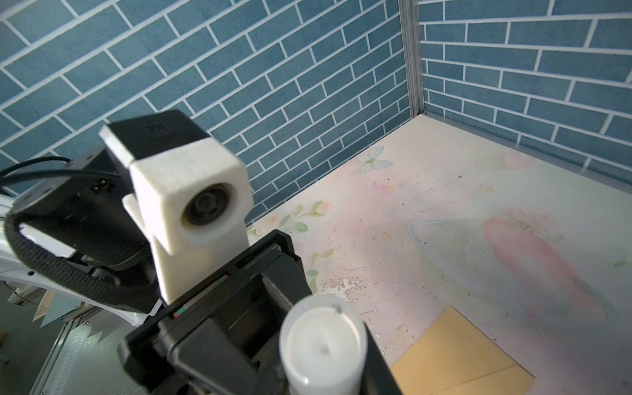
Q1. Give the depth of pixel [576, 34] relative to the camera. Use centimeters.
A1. Depth: 34.6 cm.

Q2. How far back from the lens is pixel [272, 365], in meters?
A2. The depth is 0.070 m.

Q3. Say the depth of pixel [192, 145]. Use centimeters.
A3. I'd say 8.2 cm.

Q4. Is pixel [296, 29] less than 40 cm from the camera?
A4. No

